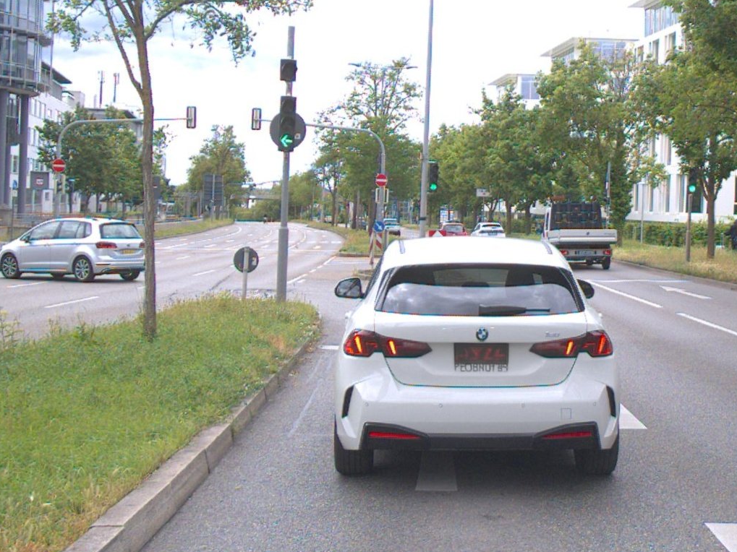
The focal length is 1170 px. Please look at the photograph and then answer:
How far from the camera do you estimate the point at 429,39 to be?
34.8m

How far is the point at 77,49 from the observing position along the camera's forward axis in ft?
44.9

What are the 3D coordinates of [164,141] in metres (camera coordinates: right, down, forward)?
(-2.10, -1.32, 12.27)

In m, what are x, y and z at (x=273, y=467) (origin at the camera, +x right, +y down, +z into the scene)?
(-0.62, 1.19, 7.83)

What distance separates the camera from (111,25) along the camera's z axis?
12.4 meters

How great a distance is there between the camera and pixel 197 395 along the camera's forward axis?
898 centimetres

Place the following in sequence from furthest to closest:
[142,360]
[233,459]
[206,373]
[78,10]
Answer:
[78,10]
[142,360]
[206,373]
[233,459]

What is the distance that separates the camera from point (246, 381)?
10197 millimetres

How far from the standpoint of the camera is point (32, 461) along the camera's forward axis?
22.3ft

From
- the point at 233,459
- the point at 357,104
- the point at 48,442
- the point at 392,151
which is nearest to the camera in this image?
the point at 48,442

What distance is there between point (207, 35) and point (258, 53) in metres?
0.52

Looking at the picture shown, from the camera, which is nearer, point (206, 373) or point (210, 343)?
point (206, 373)

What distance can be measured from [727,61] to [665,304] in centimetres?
768

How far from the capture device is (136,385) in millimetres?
9723

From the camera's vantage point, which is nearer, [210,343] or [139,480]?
[139,480]

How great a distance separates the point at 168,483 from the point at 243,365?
14.5 ft

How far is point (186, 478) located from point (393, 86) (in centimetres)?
6996

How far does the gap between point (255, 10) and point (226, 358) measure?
12.1ft

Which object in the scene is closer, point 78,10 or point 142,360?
point 142,360

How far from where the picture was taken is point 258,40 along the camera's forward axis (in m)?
11.5

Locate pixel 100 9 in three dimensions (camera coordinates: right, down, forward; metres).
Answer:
(-2.79, -2.66, 12.40)

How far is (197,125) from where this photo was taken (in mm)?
54978

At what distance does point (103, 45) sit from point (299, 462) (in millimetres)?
6154
